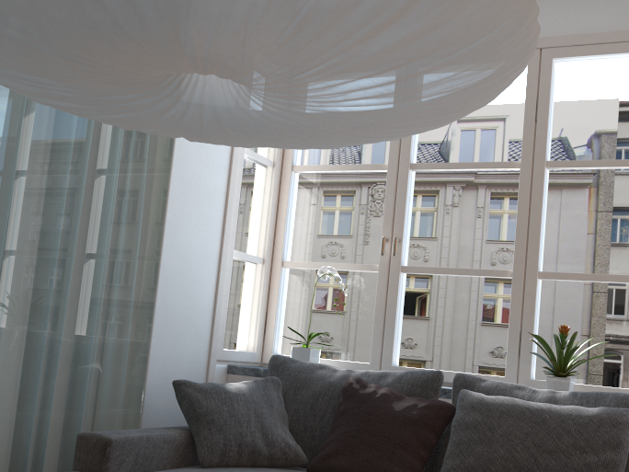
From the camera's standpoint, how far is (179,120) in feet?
6.78

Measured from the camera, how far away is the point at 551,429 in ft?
9.39

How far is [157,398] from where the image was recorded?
11.8 ft

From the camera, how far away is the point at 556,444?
2814 millimetres

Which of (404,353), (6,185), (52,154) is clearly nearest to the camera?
(6,185)

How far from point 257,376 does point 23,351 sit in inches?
53.0

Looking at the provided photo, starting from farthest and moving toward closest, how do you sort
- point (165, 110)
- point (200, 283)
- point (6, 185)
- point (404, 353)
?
point (404, 353)
point (200, 283)
point (6, 185)
point (165, 110)

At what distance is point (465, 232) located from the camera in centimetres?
6205

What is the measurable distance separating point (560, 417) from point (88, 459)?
1.67 m

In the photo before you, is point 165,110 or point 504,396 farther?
point 504,396

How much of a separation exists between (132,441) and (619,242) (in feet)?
192

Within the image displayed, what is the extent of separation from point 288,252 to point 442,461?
128ft

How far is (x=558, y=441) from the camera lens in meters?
2.82

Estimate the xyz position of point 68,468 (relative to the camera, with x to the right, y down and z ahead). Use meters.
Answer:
(-0.94, 0.89, 3.11)

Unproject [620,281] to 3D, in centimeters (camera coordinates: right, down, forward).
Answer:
(137, 20, 361)

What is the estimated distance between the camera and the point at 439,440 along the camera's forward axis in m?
3.27

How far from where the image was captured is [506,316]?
195ft

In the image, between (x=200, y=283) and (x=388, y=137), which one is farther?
(x=200, y=283)

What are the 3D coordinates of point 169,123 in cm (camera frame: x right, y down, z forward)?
(-37, -28, 209)

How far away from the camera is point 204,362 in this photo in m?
3.90

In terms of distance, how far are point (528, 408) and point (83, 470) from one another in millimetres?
1607

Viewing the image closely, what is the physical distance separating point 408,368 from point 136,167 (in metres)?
1.62
